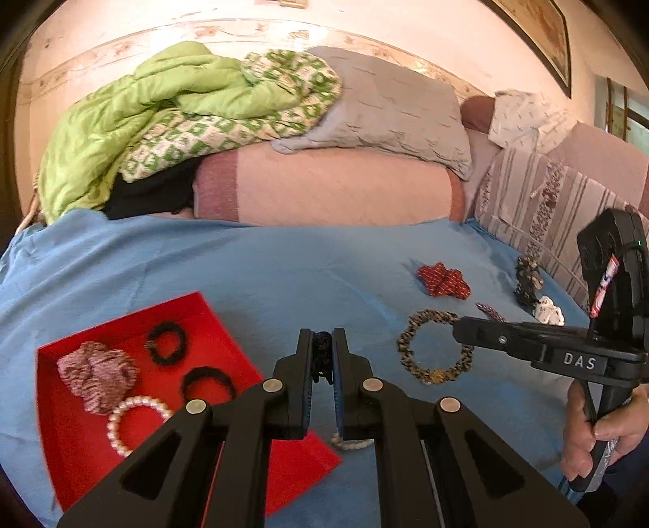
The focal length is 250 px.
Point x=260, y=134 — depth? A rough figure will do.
The camera is 48 cm from point x=260, y=134.

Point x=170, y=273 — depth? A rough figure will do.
The camera is 33 cm from point x=170, y=273.

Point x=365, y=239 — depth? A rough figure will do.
The camera is 53 cm from point x=365, y=239.

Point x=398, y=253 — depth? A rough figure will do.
The camera is 50 cm from point x=398, y=253.

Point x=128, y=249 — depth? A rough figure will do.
The camera is 34 cm from point x=128, y=249.

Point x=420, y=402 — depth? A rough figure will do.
The camera is 7 cm from point x=420, y=402.

